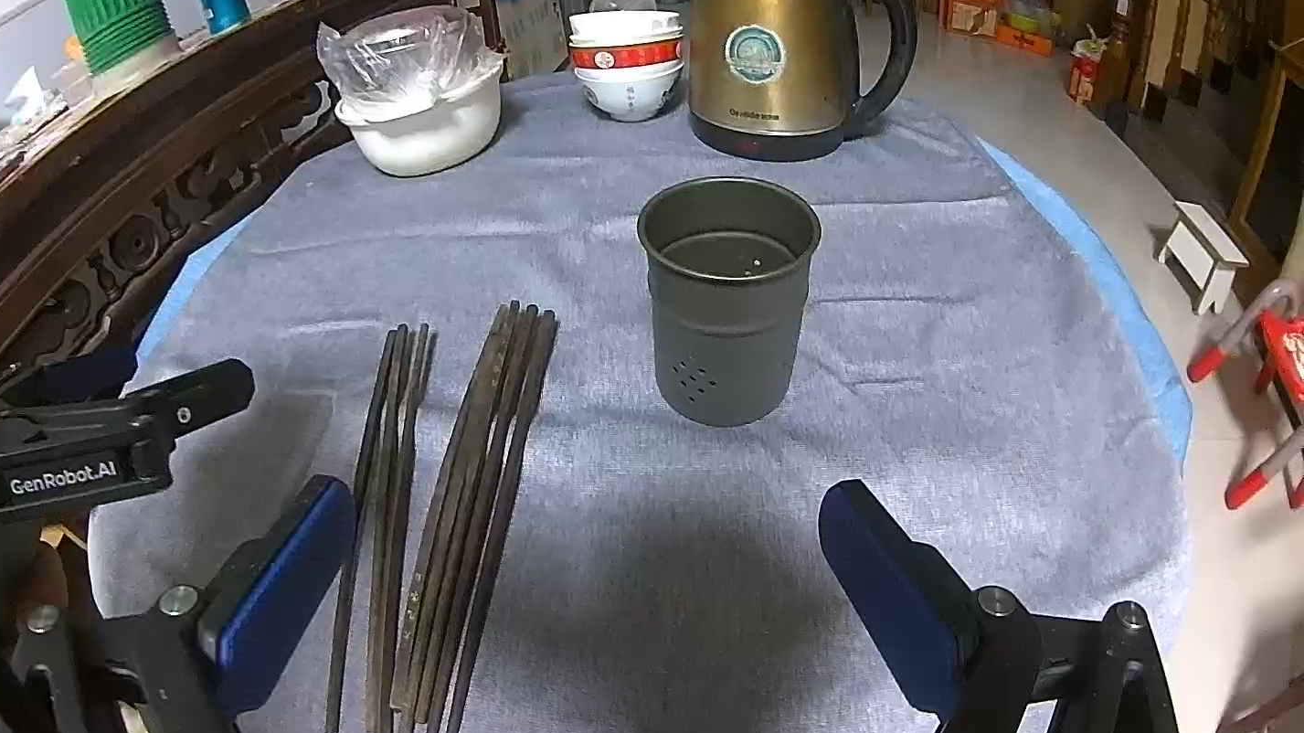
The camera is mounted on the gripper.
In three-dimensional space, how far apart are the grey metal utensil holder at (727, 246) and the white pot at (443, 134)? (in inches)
13.6 inches
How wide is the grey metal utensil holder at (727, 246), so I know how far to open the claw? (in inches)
2.7 inches
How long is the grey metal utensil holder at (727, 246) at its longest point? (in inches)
4.8 inches
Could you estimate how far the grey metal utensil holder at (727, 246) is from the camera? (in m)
0.276 metres
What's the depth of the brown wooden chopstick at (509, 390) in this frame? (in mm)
311 millimetres
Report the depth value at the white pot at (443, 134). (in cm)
51.3 centimetres
